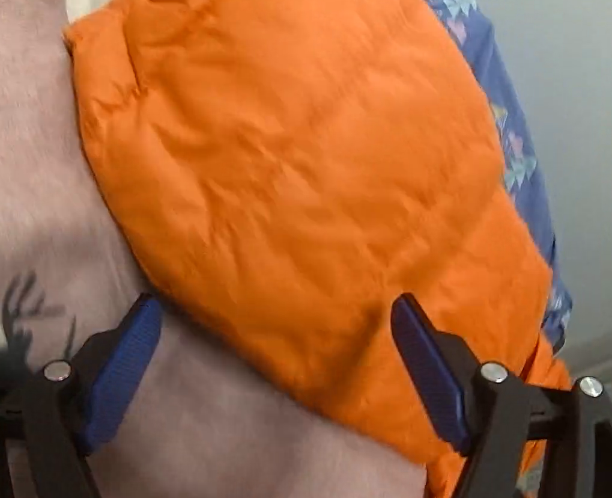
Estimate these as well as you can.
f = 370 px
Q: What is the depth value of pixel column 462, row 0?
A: Roughly 848 mm from the viewpoint.
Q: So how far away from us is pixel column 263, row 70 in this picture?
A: Close to 99 mm.
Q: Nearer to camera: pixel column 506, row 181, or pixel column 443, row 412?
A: pixel column 443, row 412
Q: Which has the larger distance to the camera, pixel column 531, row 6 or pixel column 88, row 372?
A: That's pixel column 531, row 6.
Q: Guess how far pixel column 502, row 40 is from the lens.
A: About 941 mm.
